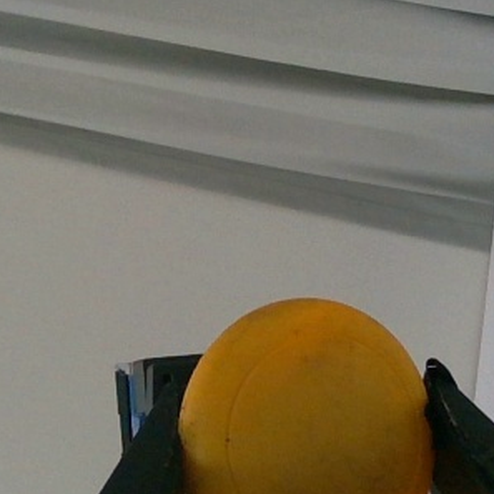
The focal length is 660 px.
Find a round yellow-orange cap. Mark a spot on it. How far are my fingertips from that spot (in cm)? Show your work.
Where the fingertips would meet: pixel (277, 393), depth ≈ 10.0 cm
Round yellow-orange cap: pixel (303, 426), depth ≈ 8.6 cm
Forward = object depth - fingertip depth = 8.6 - 10.0 = -1.4 cm
Right of the fingertips ≈ 0.2 cm
Down from the fingertips ≈ 0.1 cm
Total distance = √(forward² + right² + down²) = √((-1.4)² + 0.2² + 0.1²) = 1.4 cm
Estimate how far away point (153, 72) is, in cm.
69.8
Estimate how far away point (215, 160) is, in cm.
87.8
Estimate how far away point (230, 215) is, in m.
0.859
